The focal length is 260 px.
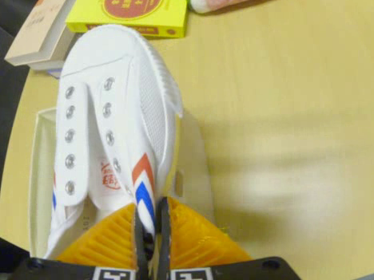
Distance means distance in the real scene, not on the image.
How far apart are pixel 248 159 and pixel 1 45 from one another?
1080 mm

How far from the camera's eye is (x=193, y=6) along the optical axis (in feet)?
1.545

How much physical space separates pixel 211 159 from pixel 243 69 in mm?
186

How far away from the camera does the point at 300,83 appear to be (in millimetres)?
387

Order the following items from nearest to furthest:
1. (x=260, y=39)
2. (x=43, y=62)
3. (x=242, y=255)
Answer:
(x=242, y=255), (x=260, y=39), (x=43, y=62)

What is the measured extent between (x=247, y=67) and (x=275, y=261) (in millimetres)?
409

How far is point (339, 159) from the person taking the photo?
0.330 metres

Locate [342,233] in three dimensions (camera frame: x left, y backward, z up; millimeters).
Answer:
(-219, -291, -166)

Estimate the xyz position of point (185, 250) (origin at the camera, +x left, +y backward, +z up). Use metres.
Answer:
(-0.001, -0.101, -0.055)

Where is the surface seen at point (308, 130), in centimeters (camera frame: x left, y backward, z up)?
(-18.4, -36.3, 0.7)

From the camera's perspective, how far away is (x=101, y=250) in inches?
3.80

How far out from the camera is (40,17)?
21.25 inches

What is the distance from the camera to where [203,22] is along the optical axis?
0.489m

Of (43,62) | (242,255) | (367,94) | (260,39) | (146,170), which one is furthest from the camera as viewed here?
(43,62)

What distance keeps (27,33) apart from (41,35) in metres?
0.097

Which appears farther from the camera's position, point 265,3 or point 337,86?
point 265,3

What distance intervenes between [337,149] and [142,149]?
12.51 inches

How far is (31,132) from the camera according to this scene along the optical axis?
1.847 feet

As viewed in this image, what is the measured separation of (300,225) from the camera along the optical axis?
0.320m

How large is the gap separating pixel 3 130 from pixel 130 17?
2.681ft

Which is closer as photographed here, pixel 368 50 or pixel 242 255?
pixel 242 255

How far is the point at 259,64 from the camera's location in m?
0.423

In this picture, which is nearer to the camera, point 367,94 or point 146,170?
point 146,170
